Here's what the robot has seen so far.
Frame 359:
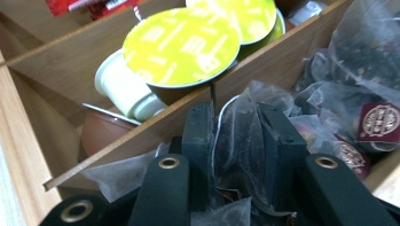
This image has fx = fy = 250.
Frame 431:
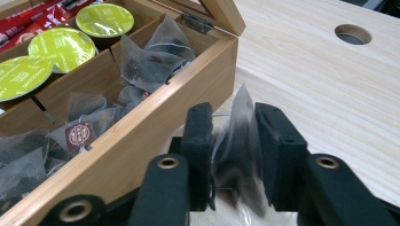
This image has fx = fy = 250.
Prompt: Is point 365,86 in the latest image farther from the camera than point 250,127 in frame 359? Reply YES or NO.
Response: YES

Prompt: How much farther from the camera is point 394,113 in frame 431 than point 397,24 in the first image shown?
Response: 14.2 centimetres

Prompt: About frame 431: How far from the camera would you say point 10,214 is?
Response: 13.3 centimetres

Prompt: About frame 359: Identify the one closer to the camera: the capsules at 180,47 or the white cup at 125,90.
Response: the capsules

